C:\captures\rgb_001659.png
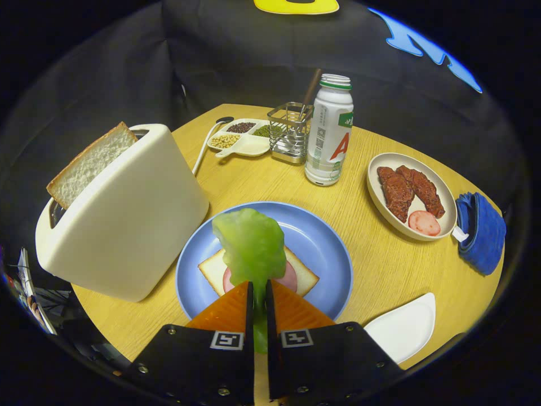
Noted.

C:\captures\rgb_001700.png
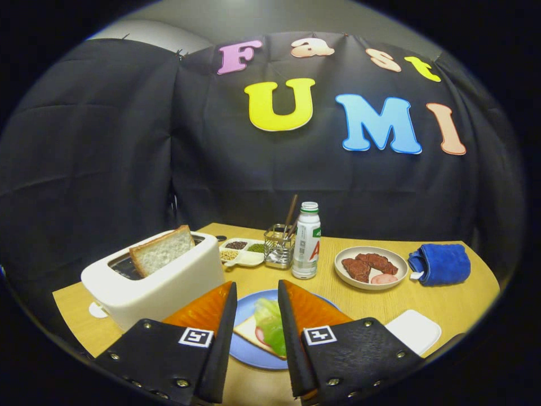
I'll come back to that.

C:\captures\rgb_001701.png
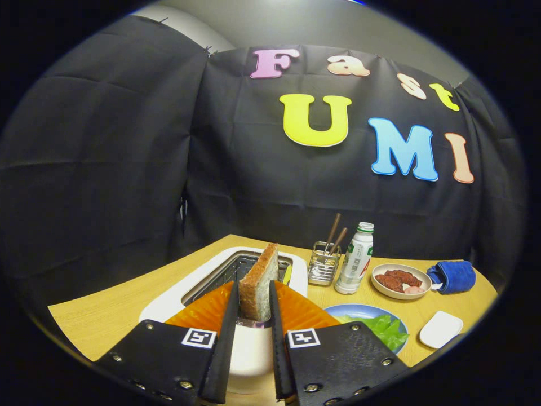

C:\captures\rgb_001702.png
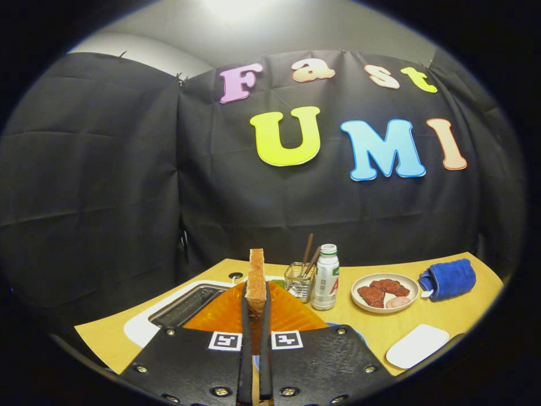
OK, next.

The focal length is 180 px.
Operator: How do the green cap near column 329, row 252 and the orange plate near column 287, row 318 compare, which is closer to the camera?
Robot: The orange plate.
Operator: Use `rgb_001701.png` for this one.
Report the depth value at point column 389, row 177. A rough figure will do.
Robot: 63 centimeters.
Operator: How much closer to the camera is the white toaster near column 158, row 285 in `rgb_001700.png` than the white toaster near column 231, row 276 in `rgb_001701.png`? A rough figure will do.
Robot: 7 centimeters.
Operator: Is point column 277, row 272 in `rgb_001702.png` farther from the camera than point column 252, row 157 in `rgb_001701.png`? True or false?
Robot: False.
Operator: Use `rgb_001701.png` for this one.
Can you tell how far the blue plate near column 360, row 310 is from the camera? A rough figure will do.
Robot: 26 centimeters.
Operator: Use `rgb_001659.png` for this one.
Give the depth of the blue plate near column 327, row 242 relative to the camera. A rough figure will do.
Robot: 20 centimeters.
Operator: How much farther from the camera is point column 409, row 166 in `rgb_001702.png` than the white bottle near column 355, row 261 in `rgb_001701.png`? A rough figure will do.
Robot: 23 centimeters.
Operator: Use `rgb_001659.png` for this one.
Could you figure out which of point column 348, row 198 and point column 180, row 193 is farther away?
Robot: Point column 348, row 198.
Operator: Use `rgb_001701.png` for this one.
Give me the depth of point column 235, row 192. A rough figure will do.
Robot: 79 centimeters.
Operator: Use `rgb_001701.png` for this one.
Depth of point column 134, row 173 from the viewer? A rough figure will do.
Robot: 57 centimeters.
